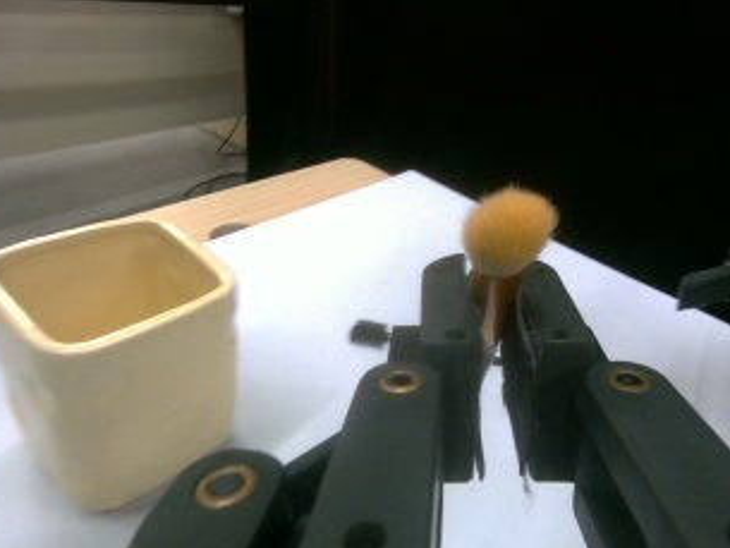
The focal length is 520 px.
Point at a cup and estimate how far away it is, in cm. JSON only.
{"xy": [106, 295], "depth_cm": 26.5}
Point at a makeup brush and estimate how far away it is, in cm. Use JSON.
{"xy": [511, 223], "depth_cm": 8.1}
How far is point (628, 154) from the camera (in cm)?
107.0
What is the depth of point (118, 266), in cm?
26.3
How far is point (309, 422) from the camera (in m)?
0.314
